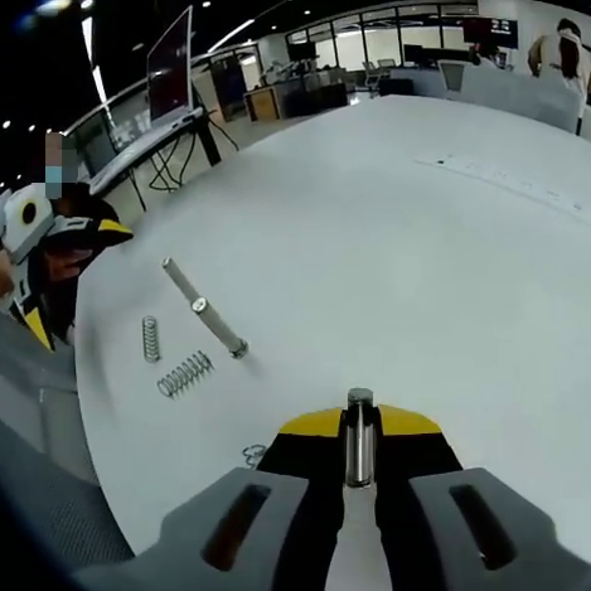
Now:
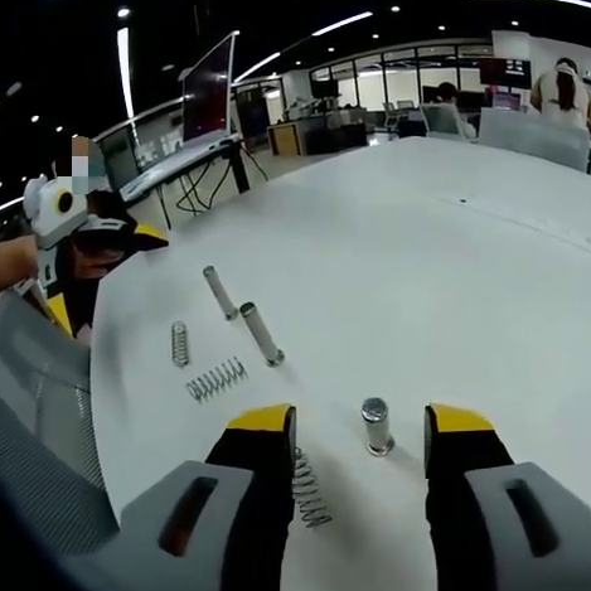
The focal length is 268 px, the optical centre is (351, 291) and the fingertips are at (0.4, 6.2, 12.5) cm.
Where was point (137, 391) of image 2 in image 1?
[119, 389]
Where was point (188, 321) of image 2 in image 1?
[158, 314]
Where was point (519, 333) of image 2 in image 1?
[503, 312]
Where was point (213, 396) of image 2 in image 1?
[184, 392]
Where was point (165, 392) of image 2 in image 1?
[141, 390]
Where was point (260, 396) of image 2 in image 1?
[228, 389]
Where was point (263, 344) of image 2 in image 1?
[224, 337]
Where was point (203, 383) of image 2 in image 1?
[173, 379]
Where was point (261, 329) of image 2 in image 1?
[218, 323]
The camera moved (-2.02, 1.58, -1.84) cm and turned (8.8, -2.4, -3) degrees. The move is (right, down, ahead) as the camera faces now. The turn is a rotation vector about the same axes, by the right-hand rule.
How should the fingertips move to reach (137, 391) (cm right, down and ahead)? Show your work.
Same point in image 1: (119, 389)
Lens distortion: too large to triangulate
Depth: about 18.5 cm
Right of the camera: about -20.8 cm
Down from the camera: about 9.7 cm
From the fingertips = (right, down, depth) - fingertips = (-20.8, 9.7, 18.5) - (0.4, 6.2, 12.5) = (-21.2, 3.5, 6.0) cm
Between the fingers? no
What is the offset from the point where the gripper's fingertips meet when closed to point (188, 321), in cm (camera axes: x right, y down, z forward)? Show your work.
Same point in image 1: (158, 314)
Lens distortion: too large to triangulate
Depth: about 25.6 cm
Right of the camera: about -18.1 cm
Down from the camera: about 3.3 cm
From the fingertips = (right, down, depth) - fingertips = (-18.1, 3.3, 25.6) - (0.4, 6.2, 12.5) = (-18.5, -2.9, 13.1) cm
Between the fingers? no
